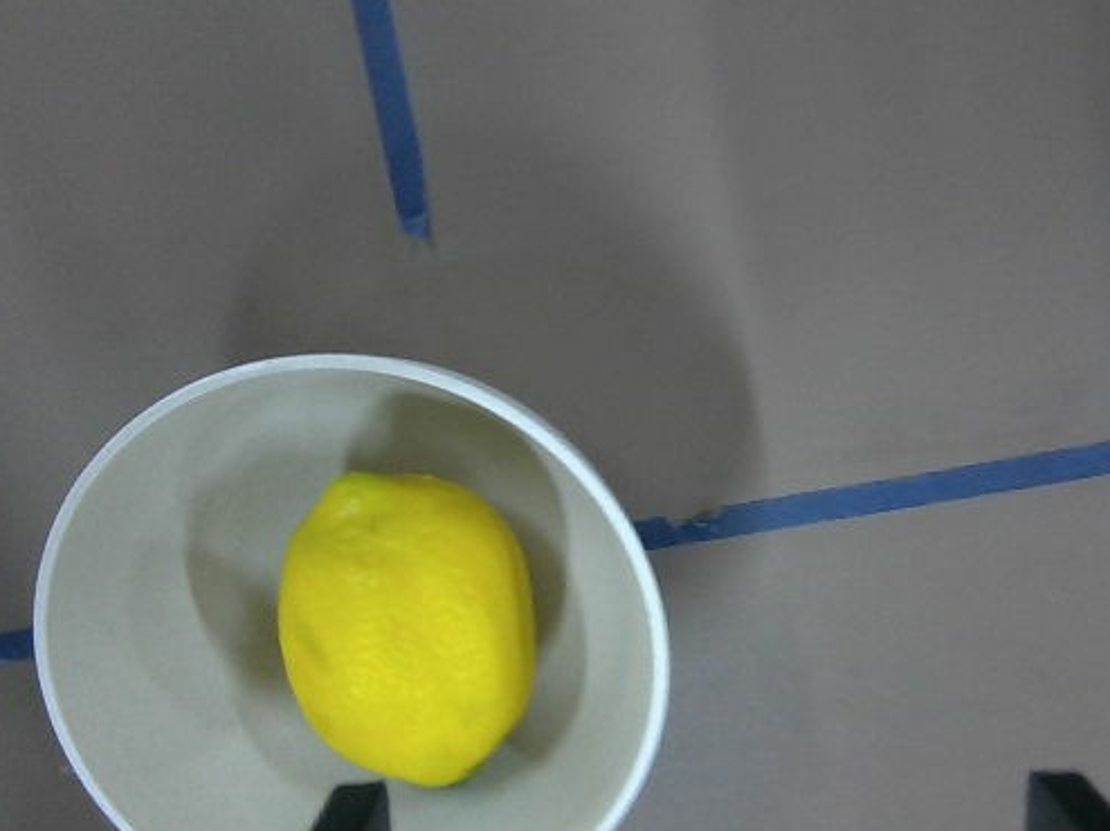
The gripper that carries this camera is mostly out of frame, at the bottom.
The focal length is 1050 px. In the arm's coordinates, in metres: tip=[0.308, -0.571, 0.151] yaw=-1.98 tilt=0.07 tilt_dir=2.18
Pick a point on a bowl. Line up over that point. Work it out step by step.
Bowl: pixel (183, 733)
Going straight down, the gripper lands at: (685, 531)
Gap right in the image: about -0.136 m
Gap up in the image: about -0.043 m
Image right, in the arm's axes = (cos(yaw), sin(yaw)) = (cos(-1.98), sin(-1.98)) = (-0.398, -0.917)
Image up, in the arm's axes = (-sin(yaw), cos(yaw)) = (0.917, -0.398)
Move = gap right * image right + gap up * image up = -0.136 * (-0.398, -0.917) + (-0.043) * (0.917, -0.398) = (0.015, 0.142) m
Goal = tip + move = (0.308, -0.571) + (0.015, 0.142) = (0.323, -0.429) m
Length of the move = sqrt(0.015^2 + 0.142^2) = 0.143 m
Lined up to begin with (within 0.02 m)? 0.143 >= 0.02, so no
